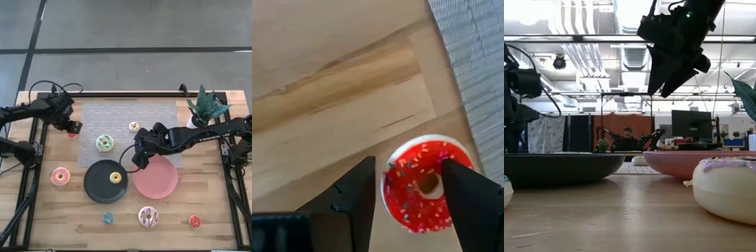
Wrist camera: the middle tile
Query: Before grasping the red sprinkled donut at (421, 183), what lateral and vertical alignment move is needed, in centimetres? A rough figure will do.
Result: 0 cm to the right / 1 cm down
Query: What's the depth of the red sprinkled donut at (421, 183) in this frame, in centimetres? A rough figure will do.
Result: about 11 cm
